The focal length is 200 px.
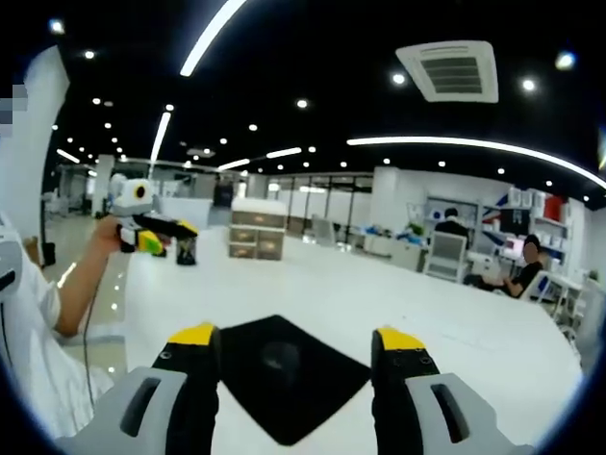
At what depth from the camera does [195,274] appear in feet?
1.869

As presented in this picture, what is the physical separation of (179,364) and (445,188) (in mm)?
5483

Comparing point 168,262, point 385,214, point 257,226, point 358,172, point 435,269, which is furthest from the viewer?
point 358,172

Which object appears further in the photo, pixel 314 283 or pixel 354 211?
pixel 354 211

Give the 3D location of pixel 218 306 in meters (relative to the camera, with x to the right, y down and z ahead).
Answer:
(-0.194, 0.181, 0.417)

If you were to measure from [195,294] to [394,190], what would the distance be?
539.1 cm

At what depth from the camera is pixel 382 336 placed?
0.092 meters

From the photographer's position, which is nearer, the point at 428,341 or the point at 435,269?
the point at 428,341

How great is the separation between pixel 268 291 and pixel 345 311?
0.218 m

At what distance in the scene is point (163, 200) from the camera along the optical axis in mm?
1052

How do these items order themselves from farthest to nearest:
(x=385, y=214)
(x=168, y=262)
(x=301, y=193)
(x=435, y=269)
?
(x=301, y=193), (x=385, y=214), (x=435, y=269), (x=168, y=262)

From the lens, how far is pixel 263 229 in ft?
2.669

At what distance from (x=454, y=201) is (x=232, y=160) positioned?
21.348ft

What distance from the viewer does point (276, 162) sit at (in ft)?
20.478

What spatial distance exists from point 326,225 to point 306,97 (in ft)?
6.943

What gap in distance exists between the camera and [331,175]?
20.077ft

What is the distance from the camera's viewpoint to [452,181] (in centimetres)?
393.4

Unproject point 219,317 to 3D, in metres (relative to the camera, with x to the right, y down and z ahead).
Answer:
(-0.173, 0.187, 0.370)

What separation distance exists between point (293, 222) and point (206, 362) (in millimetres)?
6411

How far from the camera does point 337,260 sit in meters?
1.023

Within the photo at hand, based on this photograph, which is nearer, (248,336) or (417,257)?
(248,336)

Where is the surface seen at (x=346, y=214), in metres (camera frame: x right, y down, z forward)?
(1.282, -0.370, 5.887)

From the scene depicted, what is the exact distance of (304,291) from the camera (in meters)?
0.582
